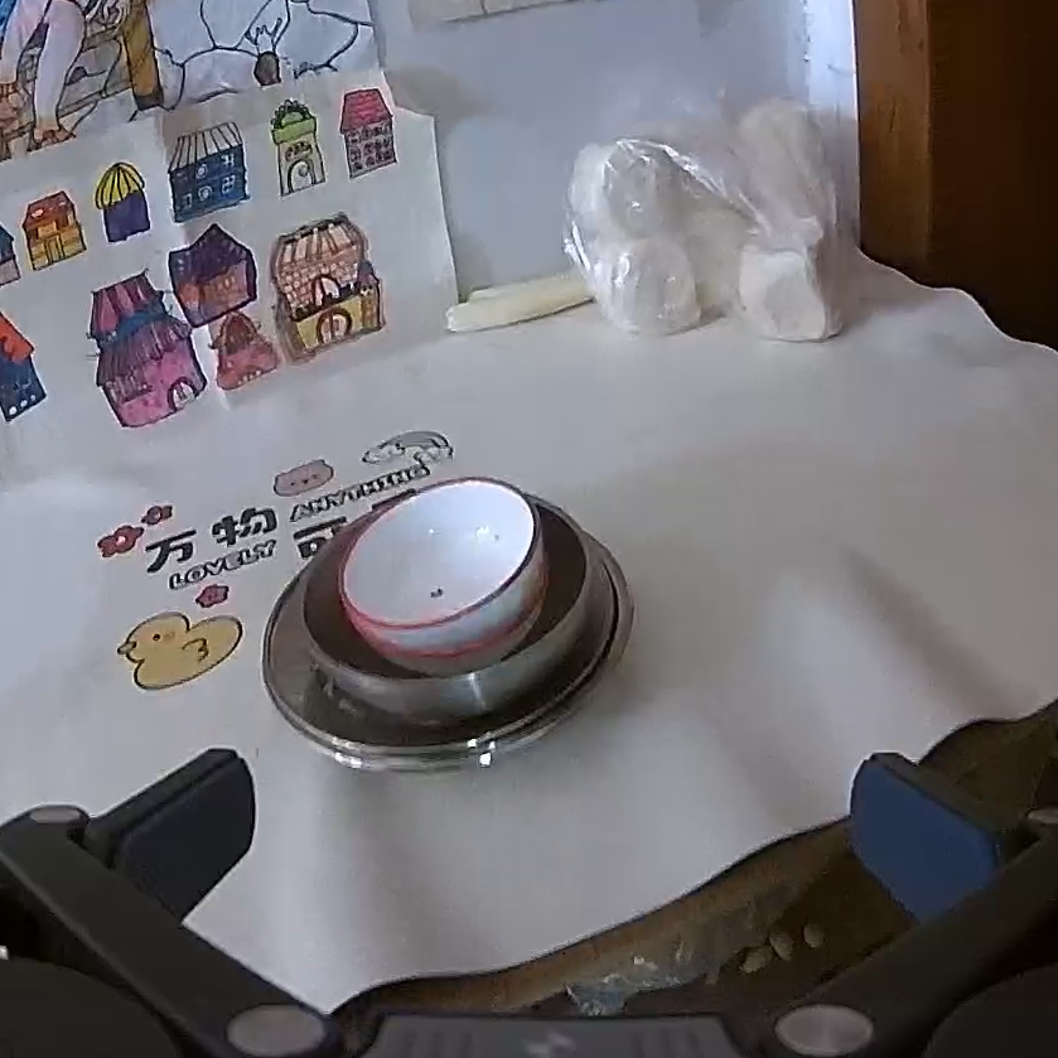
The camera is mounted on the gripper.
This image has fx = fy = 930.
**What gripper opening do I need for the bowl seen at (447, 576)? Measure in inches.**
3.4

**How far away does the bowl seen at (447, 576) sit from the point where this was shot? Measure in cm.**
38.7

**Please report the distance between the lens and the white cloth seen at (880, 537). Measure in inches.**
18.1

